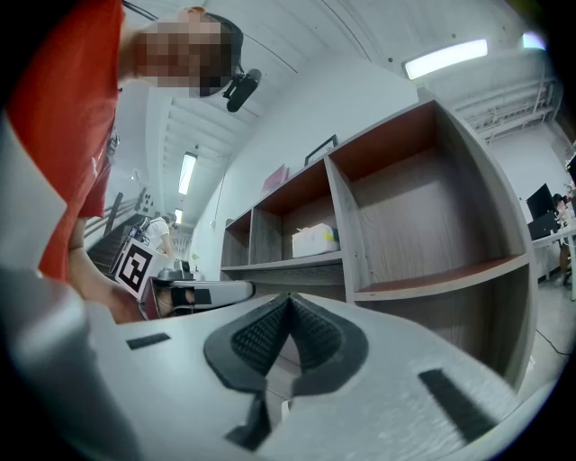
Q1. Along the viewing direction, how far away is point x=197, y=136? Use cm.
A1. 160.6

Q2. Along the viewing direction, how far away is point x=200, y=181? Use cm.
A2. 254.2

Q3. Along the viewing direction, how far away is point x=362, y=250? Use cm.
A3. 25.2

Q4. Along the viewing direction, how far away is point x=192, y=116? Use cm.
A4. 129.9

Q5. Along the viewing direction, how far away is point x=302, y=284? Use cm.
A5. 40.1

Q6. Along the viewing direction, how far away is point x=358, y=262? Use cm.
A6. 22.0

